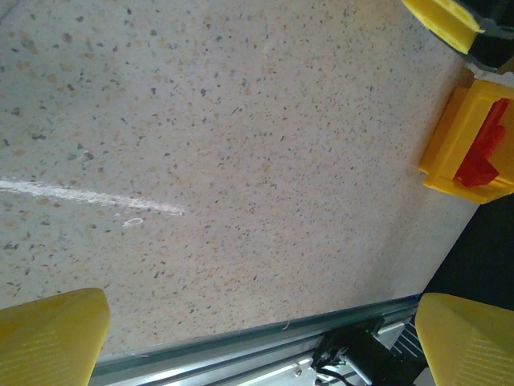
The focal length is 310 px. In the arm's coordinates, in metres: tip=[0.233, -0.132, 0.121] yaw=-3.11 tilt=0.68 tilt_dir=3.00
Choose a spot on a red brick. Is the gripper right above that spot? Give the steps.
Red brick: pixel (482, 153)
Going straight down, the gripper lands at: (133, 166)
Gap right in the picture: about 0.382 m
Gap up in the picture: about -0.089 m, ignoring height (the point only appears above the landing spot because of the viewpoint)
Picture right, in the arm's axes = (cos(yaw), sin(yaw)) = (cos(-3.11), sin(-3.11)) = (-1.000, -0.032)
Picture up, in the arm's axes = (-sin(yaw), cos(yaw)) = (0.032, -1.000)
Move = gap right * picture right + gap up * picture up = 0.382 * (-1.000, -0.032) + (-0.089) * (0.032, -1.000) = (-0.385, 0.077) m
Target = tip + move = (0.233, -0.132) + (-0.385, 0.077) = (-0.152, -0.055) m
Distance to move = sqrt((-0.385)^2 + 0.077^2) = 0.393 m
Lined up (within 0.02 m)? 0.393 >= 0.02, so no
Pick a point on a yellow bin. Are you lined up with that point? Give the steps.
Yellow bin: pixel (449, 149)
Going straight down, the gripper lands at: (133, 166)
Gap right in the picture: about 0.316 m
Gap up in the picture: about -0.069 m, ignoring height (the point only appears above the landing spot because of the viewpoint)
Picture right, in the arm's axes = (cos(yaw), sin(yaw)) = (cos(-3.11), sin(-3.11)) = (-1.000, -0.032)
Picture up, in the arm's axes = (-sin(yaw), cos(yaw)) = (0.032, -1.000)
Move = gap right * picture right + gap up * picture up = 0.316 * (-1.000, -0.032) + (-0.069) * (0.032, -1.000) = (-0.318, 0.059) m
Target = tip + move = (0.233, -0.132) + (-0.318, 0.059) = (-0.085, -0.073) m
Distance to move = sqrt((-0.318)^2 + 0.059^2) = 0.323 m
Lined up (within 0.02 m)? 0.323 >= 0.02, so no
